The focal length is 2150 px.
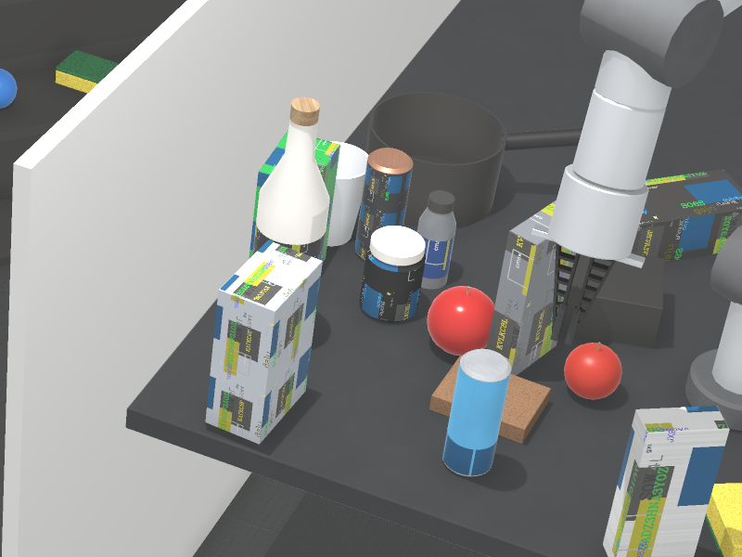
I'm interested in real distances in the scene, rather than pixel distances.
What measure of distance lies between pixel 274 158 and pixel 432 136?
378 millimetres

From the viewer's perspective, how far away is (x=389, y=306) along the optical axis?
243.2 centimetres

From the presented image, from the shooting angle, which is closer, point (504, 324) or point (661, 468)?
point (661, 468)

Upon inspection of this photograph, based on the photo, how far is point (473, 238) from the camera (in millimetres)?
2613

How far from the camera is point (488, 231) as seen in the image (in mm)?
2629

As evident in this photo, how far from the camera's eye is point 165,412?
7.456 feet

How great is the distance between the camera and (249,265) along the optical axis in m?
2.21

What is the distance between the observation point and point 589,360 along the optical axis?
2347 mm

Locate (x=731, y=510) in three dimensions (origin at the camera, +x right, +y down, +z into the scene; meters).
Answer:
(0.368, 0.236, 2.198)

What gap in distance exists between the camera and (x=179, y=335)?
274.9 cm

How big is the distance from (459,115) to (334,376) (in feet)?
1.61

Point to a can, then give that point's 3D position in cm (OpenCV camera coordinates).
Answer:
[476,412], at (10.7, 13.7, 219.3)

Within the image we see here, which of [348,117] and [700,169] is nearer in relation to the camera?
[700,169]

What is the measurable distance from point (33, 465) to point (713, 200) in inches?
34.69

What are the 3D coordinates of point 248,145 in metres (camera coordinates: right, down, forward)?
(-0.159, -0.172, 2.775)

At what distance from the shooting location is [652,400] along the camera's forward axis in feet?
7.85

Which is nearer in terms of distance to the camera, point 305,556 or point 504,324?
point 504,324

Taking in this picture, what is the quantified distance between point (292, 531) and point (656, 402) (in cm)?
94.2
